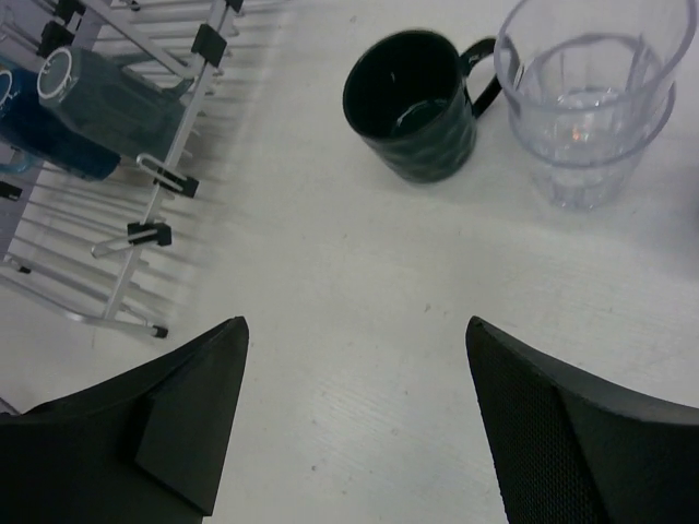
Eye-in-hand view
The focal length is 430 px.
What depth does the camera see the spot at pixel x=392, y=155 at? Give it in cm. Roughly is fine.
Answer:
Somewhere near 32 cm.
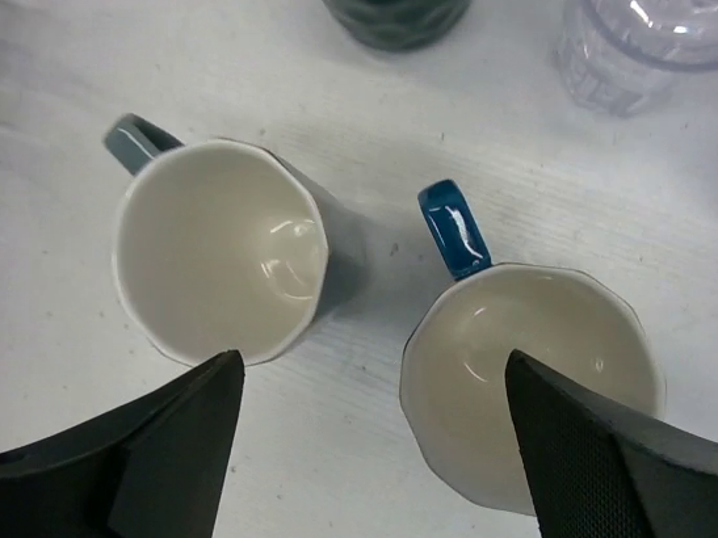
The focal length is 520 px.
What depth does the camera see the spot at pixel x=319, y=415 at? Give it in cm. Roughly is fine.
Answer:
Somewhere near 29 cm.
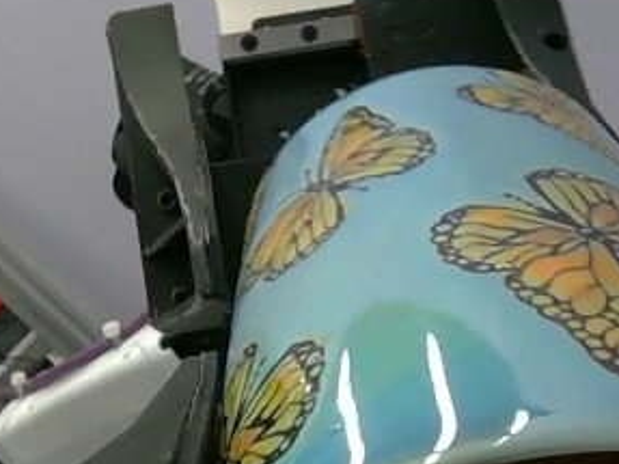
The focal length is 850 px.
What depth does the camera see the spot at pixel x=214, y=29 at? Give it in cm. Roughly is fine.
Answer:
Somewhere near 66 cm.
